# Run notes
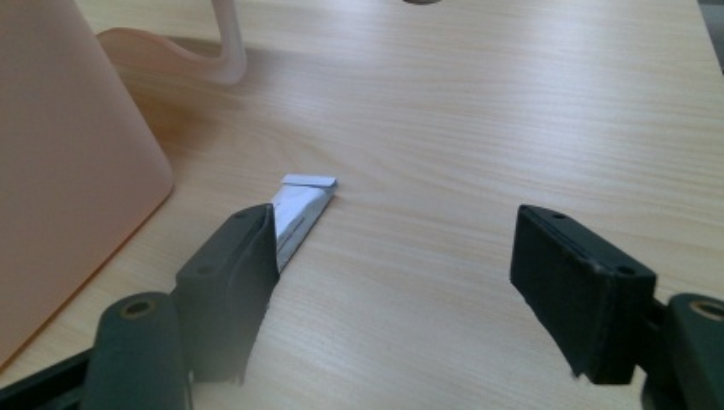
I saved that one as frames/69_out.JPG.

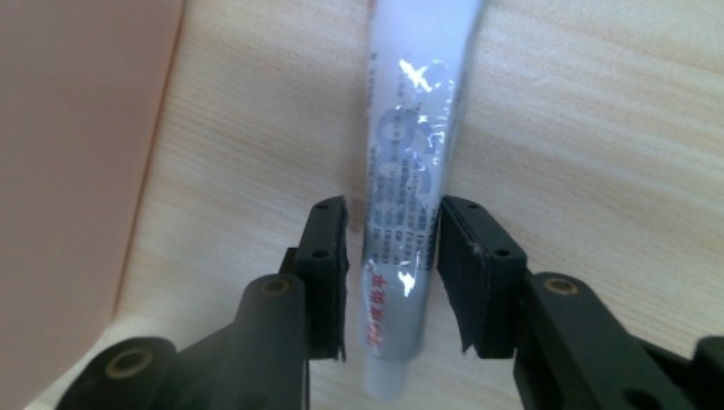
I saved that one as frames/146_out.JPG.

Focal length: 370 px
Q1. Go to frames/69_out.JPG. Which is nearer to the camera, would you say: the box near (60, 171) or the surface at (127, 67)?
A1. The box near (60, 171).

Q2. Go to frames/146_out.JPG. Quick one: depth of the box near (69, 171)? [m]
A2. Approx. 0.089 m.

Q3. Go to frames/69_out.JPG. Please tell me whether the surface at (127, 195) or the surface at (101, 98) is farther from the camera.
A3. The surface at (127, 195).

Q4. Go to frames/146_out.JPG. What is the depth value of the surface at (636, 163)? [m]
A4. Approx. 0.107 m.

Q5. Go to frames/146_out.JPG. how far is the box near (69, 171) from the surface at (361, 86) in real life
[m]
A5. Approx. 0.078 m.

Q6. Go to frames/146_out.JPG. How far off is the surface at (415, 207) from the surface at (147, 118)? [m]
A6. Approx. 0.084 m.

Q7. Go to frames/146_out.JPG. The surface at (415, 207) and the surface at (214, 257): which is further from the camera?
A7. The surface at (214, 257).

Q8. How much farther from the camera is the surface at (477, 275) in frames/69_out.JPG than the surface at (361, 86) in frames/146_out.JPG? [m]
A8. 0.071 m.

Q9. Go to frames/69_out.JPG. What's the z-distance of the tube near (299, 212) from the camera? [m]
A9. Approx. 0.195 m.

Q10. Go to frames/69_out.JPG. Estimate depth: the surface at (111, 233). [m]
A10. Approx. 0.196 m.

